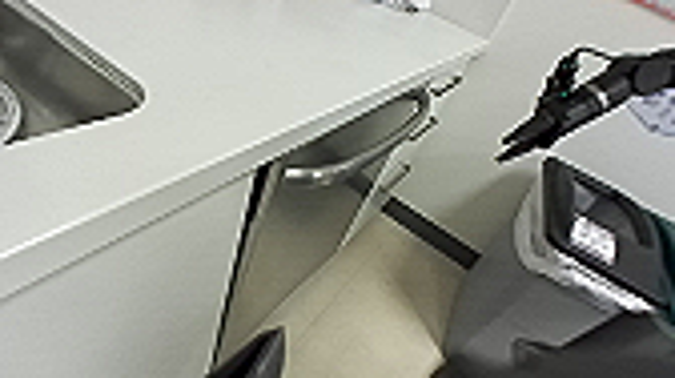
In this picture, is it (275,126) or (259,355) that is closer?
(259,355)

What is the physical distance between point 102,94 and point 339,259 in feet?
3.829

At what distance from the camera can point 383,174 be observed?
1.203 meters

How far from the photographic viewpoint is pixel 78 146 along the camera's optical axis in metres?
0.319

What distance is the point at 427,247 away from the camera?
171.5cm

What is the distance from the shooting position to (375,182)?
1152 mm

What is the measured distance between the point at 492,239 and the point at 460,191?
0.240 metres

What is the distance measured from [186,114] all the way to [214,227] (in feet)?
0.537

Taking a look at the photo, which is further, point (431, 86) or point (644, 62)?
point (431, 86)

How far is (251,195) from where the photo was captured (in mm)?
528

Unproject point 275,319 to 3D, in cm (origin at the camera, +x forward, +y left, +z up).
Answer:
(121.1, 20.6, -43.4)

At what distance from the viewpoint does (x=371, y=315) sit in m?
1.341

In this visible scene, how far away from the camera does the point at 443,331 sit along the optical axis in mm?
1384

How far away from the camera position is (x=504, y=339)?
1084 mm

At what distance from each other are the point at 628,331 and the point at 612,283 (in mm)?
189

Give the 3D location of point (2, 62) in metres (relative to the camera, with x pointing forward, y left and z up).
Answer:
(0.515, 0.475, 0.180)

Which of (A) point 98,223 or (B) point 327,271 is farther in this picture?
(B) point 327,271
